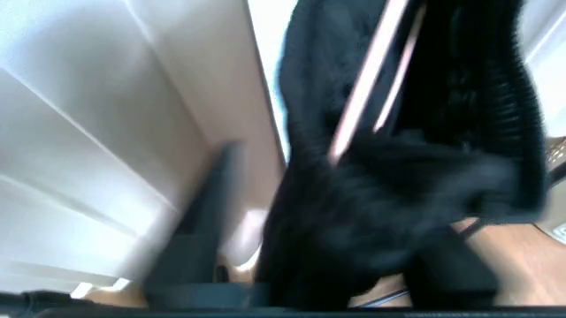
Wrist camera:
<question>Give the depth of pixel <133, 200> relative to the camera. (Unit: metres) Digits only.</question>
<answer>0.63</answer>
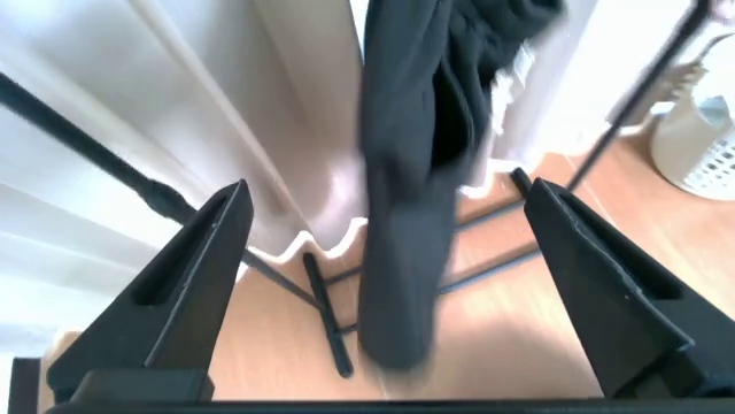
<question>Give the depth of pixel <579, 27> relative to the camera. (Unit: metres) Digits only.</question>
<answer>0.75</answer>
